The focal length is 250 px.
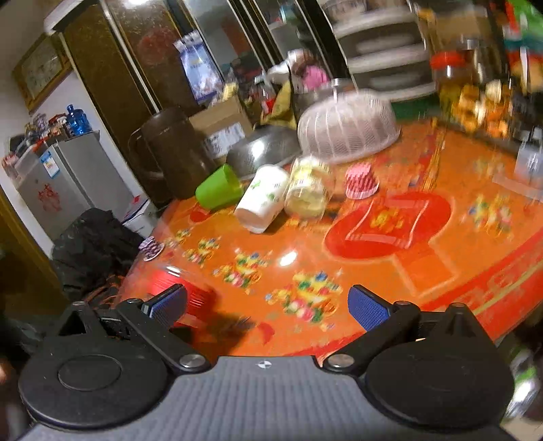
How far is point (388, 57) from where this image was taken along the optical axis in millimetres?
433

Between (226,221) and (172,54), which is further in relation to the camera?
(172,54)

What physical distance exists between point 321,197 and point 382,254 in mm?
111

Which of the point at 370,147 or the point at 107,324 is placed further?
the point at 370,147

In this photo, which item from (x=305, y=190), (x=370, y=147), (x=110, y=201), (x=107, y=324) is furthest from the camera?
(x=110, y=201)

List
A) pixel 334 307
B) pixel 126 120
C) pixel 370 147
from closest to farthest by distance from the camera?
pixel 334 307 < pixel 370 147 < pixel 126 120

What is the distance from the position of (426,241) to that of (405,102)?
431 millimetres

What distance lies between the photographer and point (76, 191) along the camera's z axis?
1.18 meters

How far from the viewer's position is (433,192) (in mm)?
278

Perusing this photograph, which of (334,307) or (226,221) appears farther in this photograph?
(226,221)

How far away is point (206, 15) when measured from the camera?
0.91 meters

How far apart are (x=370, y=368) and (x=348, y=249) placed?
0.23m

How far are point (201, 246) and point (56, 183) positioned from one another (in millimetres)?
1395

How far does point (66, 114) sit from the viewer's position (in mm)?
1315

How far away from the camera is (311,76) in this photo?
2.184 feet

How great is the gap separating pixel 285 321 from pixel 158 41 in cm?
137.8

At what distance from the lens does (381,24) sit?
38.2 cm

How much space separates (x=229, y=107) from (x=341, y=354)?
2.627 ft

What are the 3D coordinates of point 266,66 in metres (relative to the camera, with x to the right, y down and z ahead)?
(-0.009, -0.814, 1.097)

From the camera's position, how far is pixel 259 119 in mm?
794

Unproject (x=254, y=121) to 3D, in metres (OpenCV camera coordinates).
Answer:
(-0.046, -0.350, 0.788)

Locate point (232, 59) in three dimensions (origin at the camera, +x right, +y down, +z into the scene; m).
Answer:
(-0.175, -0.823, 1.034)

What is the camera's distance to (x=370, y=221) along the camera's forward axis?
0.30 meters
